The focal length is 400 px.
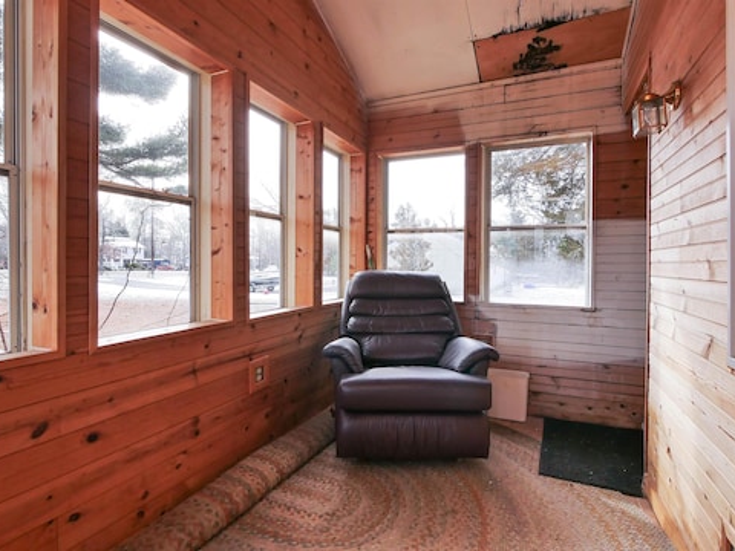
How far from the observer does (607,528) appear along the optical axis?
174 cm

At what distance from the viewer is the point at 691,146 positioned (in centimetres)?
147

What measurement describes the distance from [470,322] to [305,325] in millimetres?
1390

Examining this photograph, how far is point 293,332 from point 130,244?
1133 mm

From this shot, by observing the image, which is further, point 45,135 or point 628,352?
point 628,352

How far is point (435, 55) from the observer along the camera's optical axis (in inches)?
121

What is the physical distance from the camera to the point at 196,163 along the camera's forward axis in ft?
6.75

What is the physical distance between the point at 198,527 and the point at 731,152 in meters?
2.23

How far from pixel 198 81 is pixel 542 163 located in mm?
2507

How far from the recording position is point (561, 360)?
9.98 ft

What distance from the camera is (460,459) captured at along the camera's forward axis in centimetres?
231

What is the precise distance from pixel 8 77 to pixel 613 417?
3735 millimetres

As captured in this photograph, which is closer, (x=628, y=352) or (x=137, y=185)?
(x=137, y=185)

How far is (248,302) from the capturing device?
2.19 metres

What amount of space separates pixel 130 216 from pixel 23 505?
3.54ft

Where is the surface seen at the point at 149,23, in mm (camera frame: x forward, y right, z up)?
(1658, -889, 1027)

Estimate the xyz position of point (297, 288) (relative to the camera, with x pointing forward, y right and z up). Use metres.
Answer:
(2.90, -0.50, -0.09)

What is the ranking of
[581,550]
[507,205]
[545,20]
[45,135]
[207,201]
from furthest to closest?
[507,205], [545,20], [207,201], [581,550], [45,135]

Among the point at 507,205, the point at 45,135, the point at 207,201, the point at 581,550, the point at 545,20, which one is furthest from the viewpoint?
the point at 507,205

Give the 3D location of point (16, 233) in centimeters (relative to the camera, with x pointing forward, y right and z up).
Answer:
(135, -116, 14)

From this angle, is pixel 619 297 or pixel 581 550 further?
pixel 619 297

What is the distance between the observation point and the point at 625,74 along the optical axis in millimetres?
2769

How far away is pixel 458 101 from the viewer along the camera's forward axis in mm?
3368
